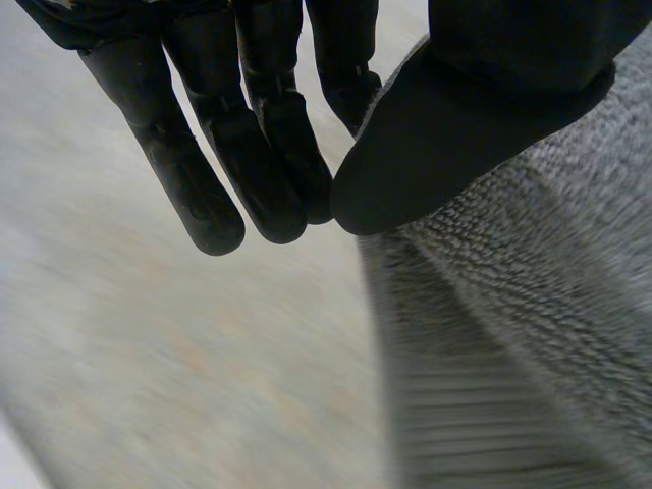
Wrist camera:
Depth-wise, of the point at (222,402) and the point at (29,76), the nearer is the point at (222,402).
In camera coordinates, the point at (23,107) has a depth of 27 in.
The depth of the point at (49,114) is 27 in.
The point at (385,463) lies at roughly 19 in from the camera.
